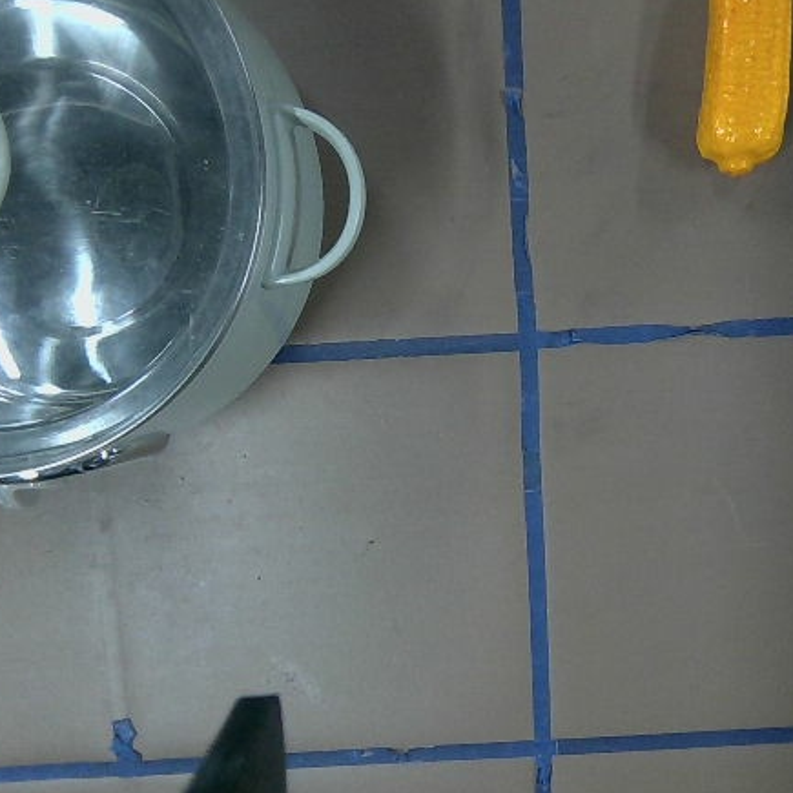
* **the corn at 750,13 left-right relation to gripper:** Right
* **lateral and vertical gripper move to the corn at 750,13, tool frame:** 12.2 cm to the right, 22.5 cm up
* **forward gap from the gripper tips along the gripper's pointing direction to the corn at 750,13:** 26.9 cm
